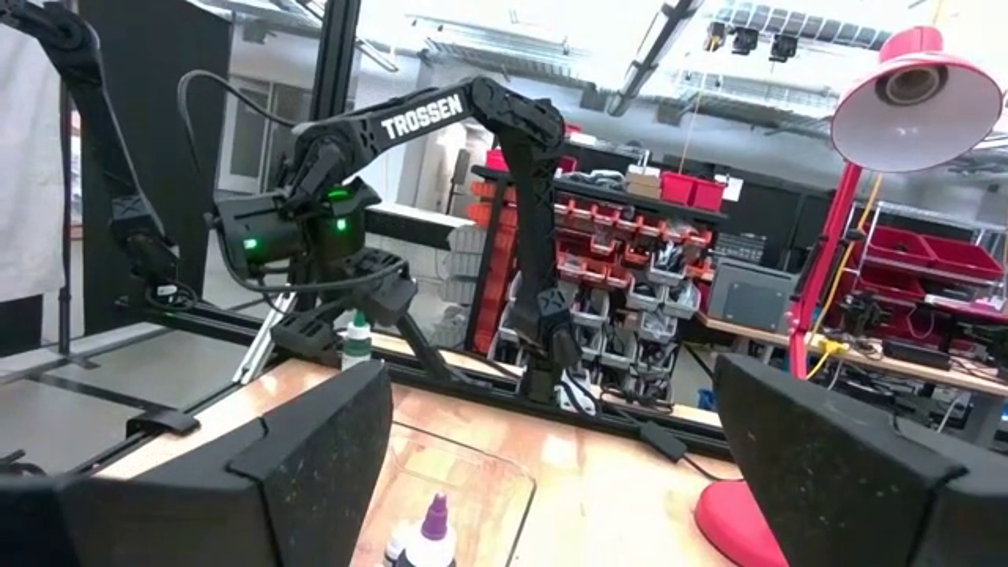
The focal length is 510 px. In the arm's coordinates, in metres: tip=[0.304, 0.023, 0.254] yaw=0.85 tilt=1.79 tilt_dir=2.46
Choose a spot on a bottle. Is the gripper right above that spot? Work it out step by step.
Bottle: pixel (438, 537)
Going straight down, the gripper lands: below the picture
Gap right in the picture ≈ -0.020 m
Gap up in the picture ≈ 0.154 m
Picture right, in the arm's axes = (cos(yaw), sin(yaw)) = (cos(0.85), sin(0.85)) = (0.660, 0.751)
Picture up, in the arm's axes = (-sin(yaw), cos(yaw)) = (-0.751, 0.660)
Move = gap right · picture right + gap up · picture up = -0.020 · (0.660, 0.751) + 0.154 · (-0.751, 0.660) = (-0.129, 0.087) m
New position = tip + move = (0.304, 0.023) + (-0.129, 0.087) = (0.175, 0.110) m
Distance to move = √((-0.129)² + 0.087²) = 0.156 m
Lined up (within 0.02 m)? 0.156 ≥ 0.02, so no
